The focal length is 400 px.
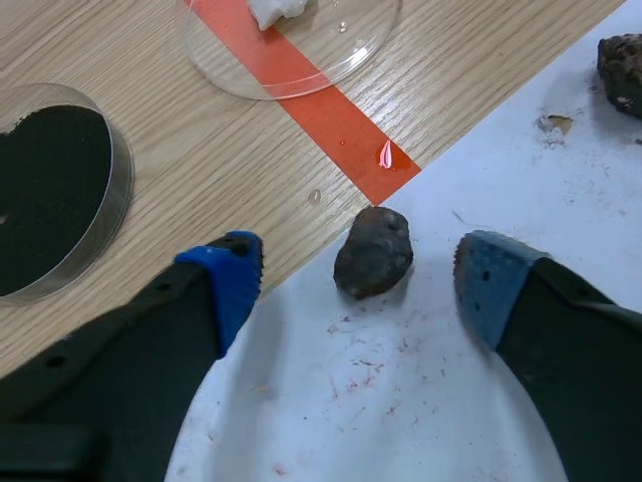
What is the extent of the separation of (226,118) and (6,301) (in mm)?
106

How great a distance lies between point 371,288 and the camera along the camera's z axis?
112 mm

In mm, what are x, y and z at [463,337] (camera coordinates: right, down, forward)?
(41, 26, 115)

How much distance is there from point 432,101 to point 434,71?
13 millimetres

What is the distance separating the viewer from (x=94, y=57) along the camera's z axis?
6.87 inches

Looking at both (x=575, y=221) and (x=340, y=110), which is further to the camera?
(x=340, y=110)

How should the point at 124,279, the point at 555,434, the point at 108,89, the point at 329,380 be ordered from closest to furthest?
1. the point at 555,434
2. the point at 329,380
3. the point at 124,279
4. the point at 108,89

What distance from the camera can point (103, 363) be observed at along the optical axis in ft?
0.220

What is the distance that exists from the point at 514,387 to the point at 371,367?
1.56 inches

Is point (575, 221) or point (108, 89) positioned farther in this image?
point (108, 89)

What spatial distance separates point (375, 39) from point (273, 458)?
150 mm

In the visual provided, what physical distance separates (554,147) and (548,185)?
14 millimetres

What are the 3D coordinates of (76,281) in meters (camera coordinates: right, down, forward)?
(-0.091, 0.012, 0.144)

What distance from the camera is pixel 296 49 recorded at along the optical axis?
155 millimetres

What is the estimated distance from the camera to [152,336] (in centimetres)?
7.9

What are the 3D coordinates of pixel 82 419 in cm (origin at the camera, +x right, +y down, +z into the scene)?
(-3.9, 2.8, 6.4)

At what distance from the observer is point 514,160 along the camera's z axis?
5.00 inches

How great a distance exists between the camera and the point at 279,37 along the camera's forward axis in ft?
0.520

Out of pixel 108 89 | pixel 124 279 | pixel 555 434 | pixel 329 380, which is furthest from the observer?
pixel 108 89

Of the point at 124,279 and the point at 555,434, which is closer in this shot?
the point at 555,434

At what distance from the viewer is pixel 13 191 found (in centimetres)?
15.8

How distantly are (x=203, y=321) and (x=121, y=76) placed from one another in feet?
0.425

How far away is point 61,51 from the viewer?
0.180 m
